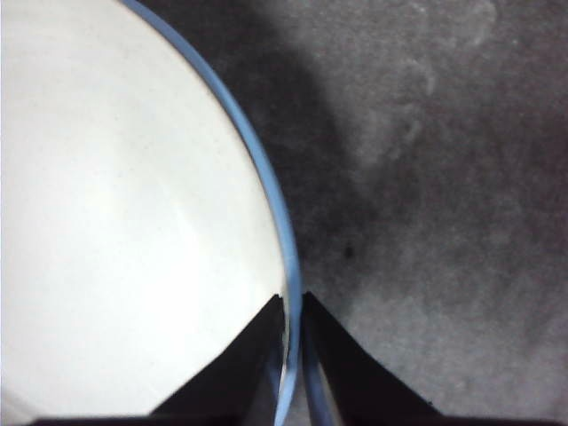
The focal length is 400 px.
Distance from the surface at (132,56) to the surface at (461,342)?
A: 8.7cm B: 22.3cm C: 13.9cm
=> C
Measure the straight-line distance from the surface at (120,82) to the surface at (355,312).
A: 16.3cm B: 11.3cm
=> B
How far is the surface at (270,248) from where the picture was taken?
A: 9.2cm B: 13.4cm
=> B
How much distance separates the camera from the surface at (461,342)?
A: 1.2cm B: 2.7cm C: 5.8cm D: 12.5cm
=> D
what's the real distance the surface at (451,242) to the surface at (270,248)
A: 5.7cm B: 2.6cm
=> A
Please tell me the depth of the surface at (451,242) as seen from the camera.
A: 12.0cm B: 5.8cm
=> A
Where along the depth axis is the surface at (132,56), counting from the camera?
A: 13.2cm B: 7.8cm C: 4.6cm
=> A
